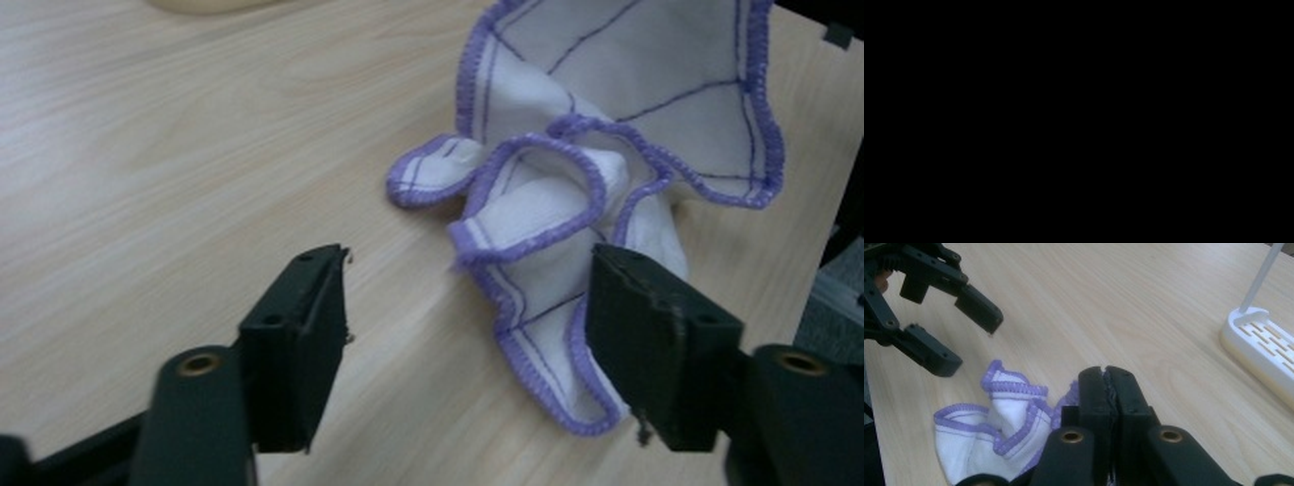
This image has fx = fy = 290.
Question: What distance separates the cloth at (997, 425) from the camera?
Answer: roughly 22.2cm

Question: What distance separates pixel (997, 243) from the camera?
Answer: roughly 43.6cm

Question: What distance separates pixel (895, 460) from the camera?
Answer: roughly 21.0cm

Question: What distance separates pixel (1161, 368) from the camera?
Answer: roughly 28.4cm

